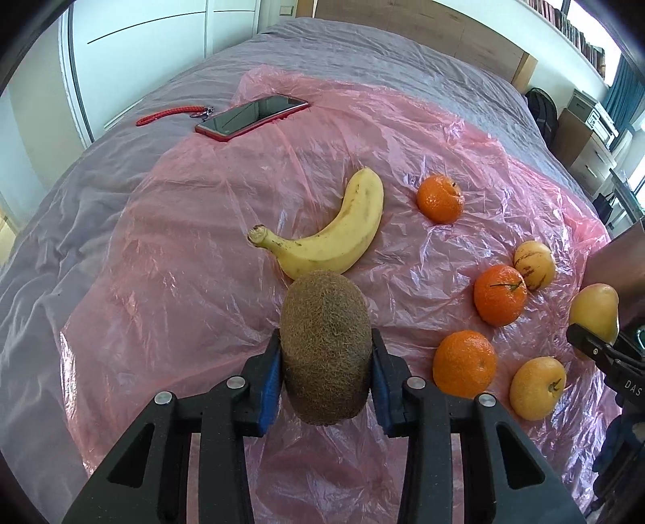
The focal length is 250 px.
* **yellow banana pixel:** (335, 238)
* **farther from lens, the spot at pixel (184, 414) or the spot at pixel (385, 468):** The spot at pixel (385, 468)
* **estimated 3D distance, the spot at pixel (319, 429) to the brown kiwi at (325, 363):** 5.5 centimeters
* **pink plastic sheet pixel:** (182, 250)
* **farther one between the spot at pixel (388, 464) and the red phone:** The red phone
